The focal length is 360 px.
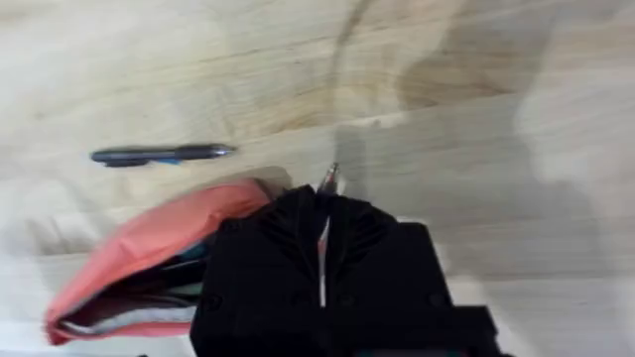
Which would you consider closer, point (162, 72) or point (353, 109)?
point (353, 109)

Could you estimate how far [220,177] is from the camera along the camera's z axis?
0.311m

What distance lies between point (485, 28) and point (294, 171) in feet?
0.541

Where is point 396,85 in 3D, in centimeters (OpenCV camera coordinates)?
(5.1, -6.0, 24.8)

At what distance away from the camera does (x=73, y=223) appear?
1.249 feet

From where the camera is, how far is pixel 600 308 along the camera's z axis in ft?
0.841

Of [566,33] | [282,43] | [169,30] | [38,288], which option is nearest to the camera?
[566,33]

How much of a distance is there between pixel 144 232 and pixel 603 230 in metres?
0.313

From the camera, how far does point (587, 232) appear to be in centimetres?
24.3

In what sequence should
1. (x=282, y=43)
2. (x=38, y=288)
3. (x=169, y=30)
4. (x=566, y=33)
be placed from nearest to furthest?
(x=566, y=33), (x=282, y=43), (x=169, y=30), (x=38, y=288)

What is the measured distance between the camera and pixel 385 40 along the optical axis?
9.46 inches

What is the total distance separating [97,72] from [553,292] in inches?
15.82

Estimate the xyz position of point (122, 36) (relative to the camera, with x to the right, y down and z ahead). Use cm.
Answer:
(-16.1, -11.1, 29.3)

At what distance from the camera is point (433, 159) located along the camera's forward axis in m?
0.256

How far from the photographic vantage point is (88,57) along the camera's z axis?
1.012 ft

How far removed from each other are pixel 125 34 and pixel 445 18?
0.803 ft

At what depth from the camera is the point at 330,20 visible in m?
0.246

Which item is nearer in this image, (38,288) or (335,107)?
(335,107)

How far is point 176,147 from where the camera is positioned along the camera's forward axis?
31.3 centimetres

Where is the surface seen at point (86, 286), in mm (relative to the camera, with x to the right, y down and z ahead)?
(-178, 86, 274)

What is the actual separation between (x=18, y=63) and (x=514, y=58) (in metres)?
0.412

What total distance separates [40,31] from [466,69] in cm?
35.1

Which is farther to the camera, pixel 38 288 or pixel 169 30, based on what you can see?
pixel 38 288
